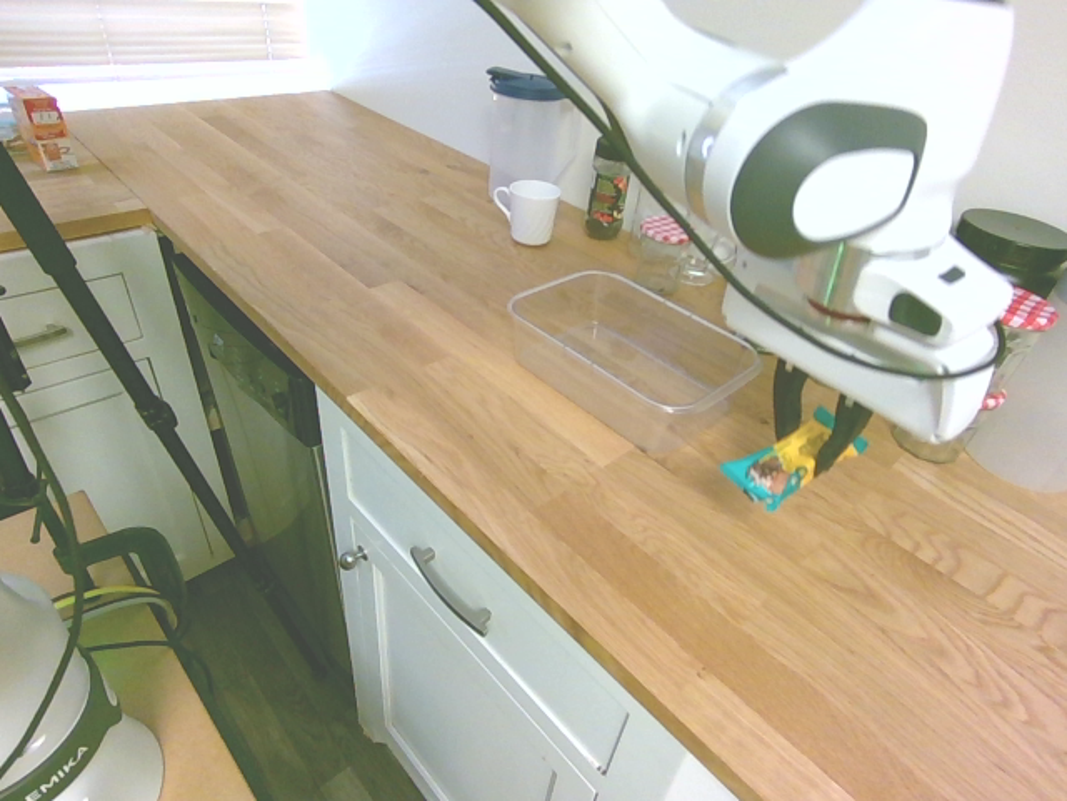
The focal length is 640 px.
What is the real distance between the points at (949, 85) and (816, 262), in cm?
11.9
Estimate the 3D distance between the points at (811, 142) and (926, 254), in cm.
13.8
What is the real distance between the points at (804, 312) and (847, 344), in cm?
4.0
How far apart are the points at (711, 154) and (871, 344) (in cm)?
19.4
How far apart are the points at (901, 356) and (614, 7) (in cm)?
28.2
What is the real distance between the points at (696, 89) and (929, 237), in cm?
16.5
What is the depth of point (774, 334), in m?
0.505
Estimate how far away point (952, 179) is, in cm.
36.1
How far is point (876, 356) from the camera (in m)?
0.439
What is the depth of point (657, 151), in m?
0.387
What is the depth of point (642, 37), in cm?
36.7
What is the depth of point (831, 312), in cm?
43.9
